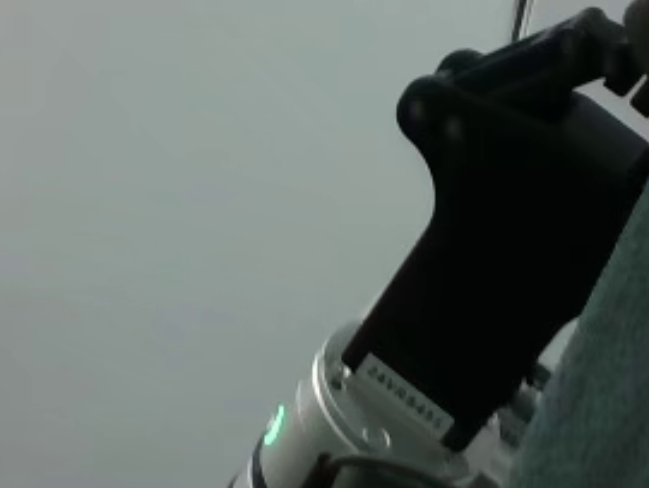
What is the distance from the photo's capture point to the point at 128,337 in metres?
0.656

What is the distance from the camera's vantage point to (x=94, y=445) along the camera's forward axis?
2.135ft

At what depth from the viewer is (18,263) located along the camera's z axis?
0.658 meters

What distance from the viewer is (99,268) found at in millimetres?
659

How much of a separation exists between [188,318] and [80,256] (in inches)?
2.21

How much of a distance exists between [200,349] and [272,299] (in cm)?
4.0

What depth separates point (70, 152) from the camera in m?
0.665

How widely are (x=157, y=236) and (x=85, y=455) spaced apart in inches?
4.06

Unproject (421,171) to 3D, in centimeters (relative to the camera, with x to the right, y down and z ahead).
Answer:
(4.5, -3.3, 66.9)

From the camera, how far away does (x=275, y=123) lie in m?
0.670

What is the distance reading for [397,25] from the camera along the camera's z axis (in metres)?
0.678

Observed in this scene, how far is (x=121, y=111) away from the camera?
0.668m

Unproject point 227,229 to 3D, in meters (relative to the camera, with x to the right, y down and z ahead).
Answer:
(-0.044, -0.007, 0.663)

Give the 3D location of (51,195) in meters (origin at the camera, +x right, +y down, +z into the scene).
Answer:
(-0.123, -0.022, 0.662)

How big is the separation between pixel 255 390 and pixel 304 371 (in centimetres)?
2.3

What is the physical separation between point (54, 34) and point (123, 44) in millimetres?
32

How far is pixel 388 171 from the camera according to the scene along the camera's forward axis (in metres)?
0.668
